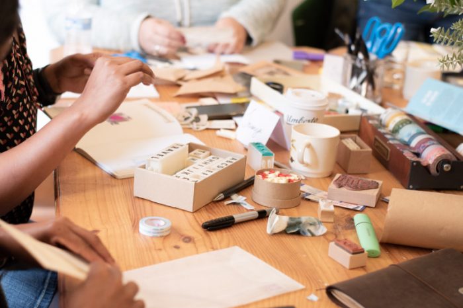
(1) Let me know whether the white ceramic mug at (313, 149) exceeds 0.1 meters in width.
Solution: No
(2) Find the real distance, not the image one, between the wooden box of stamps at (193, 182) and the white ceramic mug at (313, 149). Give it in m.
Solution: Measured point to point, the wooden box of stamps at (193, 182) and the white ceramic mug at (313, 149) are 0.25 meters apart.
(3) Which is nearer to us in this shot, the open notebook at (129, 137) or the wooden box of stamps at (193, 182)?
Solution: Between the open notebook at (129, 137) and the wooden box of stamps at (193, 182), the one that comes first in depth is the wooden box of stamps.
